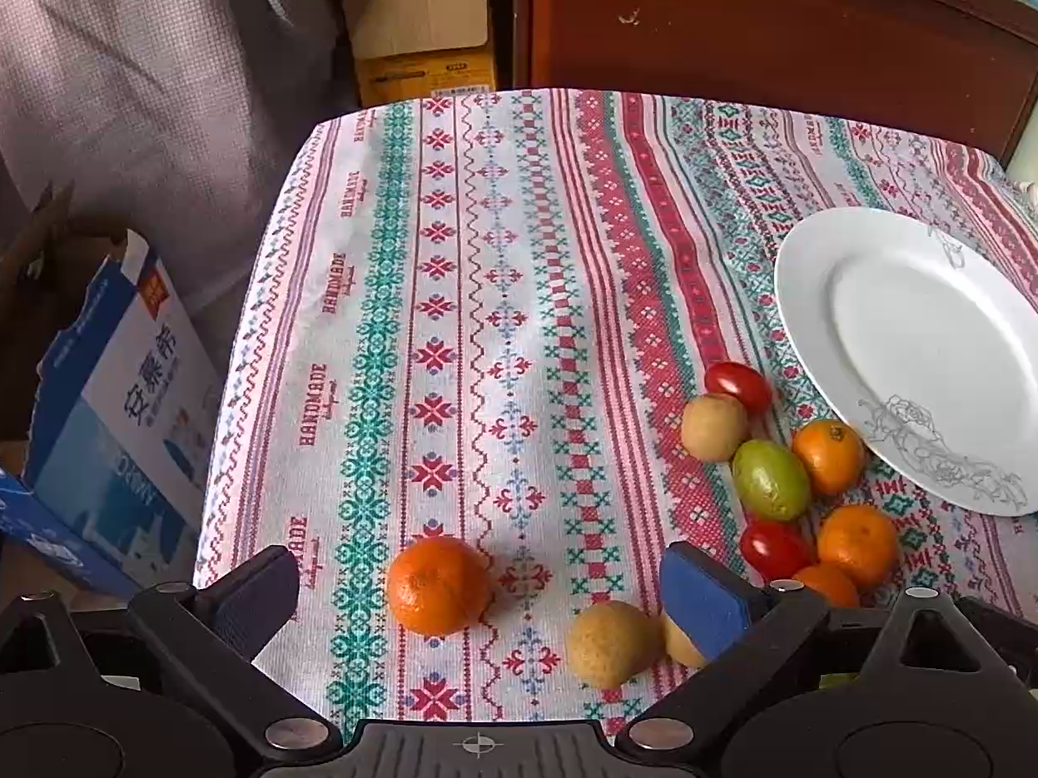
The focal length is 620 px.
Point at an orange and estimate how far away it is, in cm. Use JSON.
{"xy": [439, 589], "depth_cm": 18.1}
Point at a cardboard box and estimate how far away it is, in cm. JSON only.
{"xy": [421, 41], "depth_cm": 46.9}
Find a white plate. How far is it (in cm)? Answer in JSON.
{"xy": [921, 344], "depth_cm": 26.4}
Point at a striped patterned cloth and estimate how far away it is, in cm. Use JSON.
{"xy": [495, 295], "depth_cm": 28.7}
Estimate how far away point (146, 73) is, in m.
0.386
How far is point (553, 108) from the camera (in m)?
0.362
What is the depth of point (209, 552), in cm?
21.0
